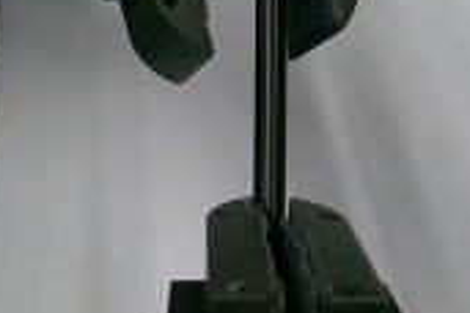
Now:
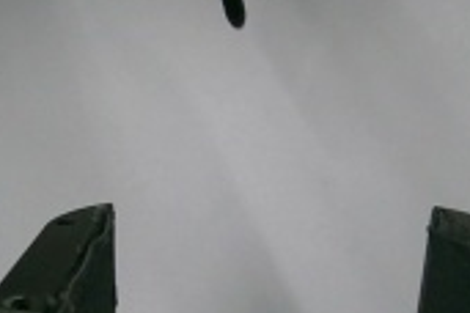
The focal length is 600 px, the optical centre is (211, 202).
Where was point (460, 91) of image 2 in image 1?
out of view
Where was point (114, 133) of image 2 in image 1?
hidden
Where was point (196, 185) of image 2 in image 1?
out of view
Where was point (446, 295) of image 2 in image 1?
on the gripper
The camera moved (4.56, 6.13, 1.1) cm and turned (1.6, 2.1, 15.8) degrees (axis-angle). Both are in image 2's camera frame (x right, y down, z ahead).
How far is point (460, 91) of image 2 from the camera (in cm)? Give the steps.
Same point in image 1: out of view, so can't triangulate
Estimated depth ~ 19.8 cm
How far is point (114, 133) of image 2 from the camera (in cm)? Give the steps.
Same point in image 1: hidden, so can't triangulate
Estimated depth ~ 21.5 cm
